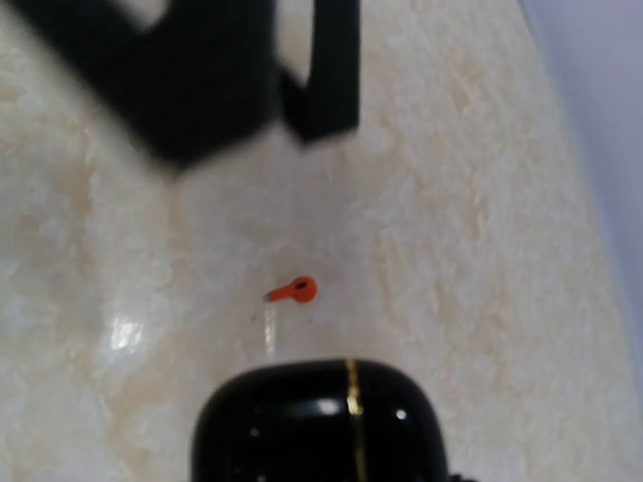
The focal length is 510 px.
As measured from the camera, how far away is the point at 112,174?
26.7cm

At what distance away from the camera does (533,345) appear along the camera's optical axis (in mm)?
409

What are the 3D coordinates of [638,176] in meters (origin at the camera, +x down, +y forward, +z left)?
(-0.075, 0.527, -0.369)

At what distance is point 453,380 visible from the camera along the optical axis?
0.350 metres

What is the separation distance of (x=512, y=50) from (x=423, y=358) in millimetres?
396

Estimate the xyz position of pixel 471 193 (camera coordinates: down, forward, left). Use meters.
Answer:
(-0.041, 0.422, -0.131)

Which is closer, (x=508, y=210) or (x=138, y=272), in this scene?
(x=138, y=272)

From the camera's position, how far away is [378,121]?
0.389m

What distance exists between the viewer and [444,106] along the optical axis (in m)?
0.440

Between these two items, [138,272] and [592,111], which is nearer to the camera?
[138,272]

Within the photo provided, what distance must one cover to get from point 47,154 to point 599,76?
600 mm

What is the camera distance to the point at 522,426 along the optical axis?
1.230 feet

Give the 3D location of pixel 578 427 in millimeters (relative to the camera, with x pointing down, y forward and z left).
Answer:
(166, 412, -233)

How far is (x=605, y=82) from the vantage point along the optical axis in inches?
21.91

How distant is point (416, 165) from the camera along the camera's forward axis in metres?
0.396

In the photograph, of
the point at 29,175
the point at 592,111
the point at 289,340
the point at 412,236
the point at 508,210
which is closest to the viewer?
the point at 29,175

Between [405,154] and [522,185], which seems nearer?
[405,154]

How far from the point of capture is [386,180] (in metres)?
0.373

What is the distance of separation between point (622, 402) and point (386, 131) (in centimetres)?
36.6

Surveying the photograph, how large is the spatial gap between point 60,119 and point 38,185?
0.134 ft

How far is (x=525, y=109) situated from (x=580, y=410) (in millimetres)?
310

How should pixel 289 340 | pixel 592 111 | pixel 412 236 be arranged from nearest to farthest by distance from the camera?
1. pixel 289 340
2. pixel 412 236
3. pixel 592 111

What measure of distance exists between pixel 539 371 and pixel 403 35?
0.317m
